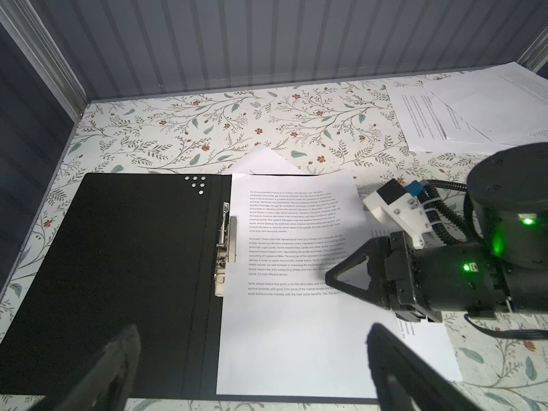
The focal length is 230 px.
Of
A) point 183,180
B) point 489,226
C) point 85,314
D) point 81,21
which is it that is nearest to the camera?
point 489,226

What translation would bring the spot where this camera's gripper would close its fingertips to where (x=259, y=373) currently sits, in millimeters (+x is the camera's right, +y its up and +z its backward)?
(-8, -131, -174)

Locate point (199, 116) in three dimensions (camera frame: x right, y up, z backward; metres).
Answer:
(-0.169, 0.185, -0.504)

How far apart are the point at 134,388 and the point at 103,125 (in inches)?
18.71

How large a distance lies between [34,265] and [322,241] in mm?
431

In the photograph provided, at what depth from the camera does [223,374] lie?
0.863ft

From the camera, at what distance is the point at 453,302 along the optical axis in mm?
221

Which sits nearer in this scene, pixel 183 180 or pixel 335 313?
pixel 335 313

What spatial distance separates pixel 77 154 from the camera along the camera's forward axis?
0.424 m

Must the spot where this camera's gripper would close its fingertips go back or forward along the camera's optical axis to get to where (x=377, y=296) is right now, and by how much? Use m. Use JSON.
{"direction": "forward", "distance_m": 0.146}

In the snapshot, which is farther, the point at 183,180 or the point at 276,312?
the point at 183,180

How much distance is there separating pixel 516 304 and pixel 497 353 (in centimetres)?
16.0

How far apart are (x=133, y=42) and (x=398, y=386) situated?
66.1cm

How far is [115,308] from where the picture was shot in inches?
11.34

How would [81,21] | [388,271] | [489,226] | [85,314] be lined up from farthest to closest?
[81,21], [85,314], [388,271], [489,226]

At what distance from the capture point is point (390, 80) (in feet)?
2.006

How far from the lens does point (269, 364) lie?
0.272 metres

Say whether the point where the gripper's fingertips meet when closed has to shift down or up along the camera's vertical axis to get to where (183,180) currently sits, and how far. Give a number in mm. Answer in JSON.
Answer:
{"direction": "up", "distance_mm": 93}

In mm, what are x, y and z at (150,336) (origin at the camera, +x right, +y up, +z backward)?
(-155, -154, -275)

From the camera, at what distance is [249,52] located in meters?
0.547

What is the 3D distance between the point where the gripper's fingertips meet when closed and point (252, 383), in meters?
0.219

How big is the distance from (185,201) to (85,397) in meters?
0.341

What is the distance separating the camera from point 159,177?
0.406 meters

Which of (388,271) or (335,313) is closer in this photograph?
(388,271)

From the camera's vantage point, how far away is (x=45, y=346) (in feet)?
0.849

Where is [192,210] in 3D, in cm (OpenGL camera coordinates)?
(-13.7, -0.8, -37.4)

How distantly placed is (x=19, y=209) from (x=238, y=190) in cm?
39.3
